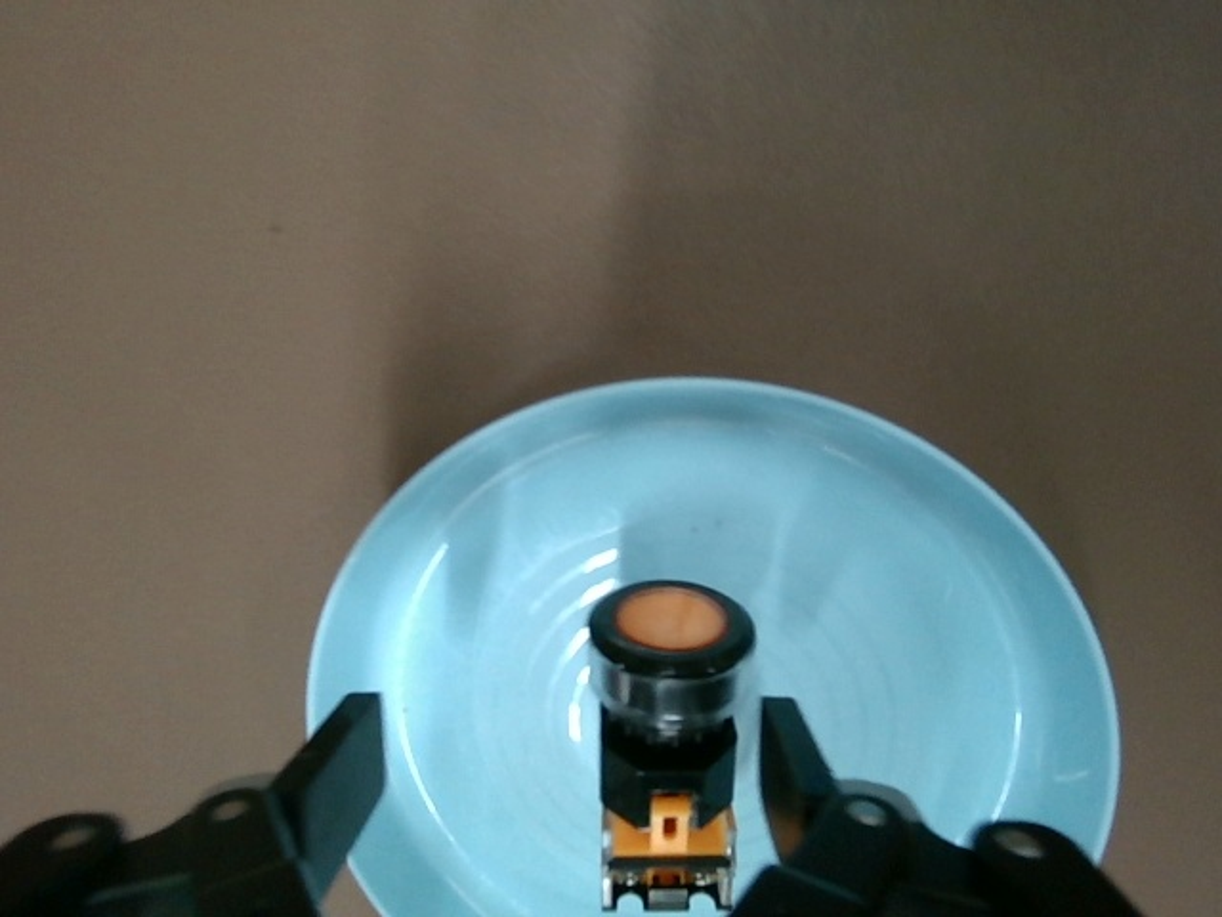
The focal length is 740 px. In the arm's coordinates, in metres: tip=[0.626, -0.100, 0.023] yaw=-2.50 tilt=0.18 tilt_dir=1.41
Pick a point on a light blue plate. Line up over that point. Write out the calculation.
Light blue plate: at (927, 631)
Where the gripper would land: (588, 691)
Gap right in the picture ~ 0.082 m
Gap up in the picture ~ 0.019 m
Picture right, in the arm's axes = (cos(yaw), sin(yaw)) = (cos(-2.50), sin(-2.50)) = (-0.801, -0.598)
Picture up, in the arm's axes = (-sin(yaw), cos(yaw)) = (0.598, -0.801)
Move = gap right * picture right + gap up * picture up = 0.082 * (-0.801, -0.598) + 0.019 * (0.598, -0.801) = (-0.054, -0.064) m
Target = tip + move = (0.626, -0.100) + (-0.054, -0.064) = (0.572, -0.164) m
Distance to move = sqrt((-0.054)**2 + (-0.064)**2) = 0.084 m
Already lined up (within 0.02 m)? 0.084 >= 0.02, so no
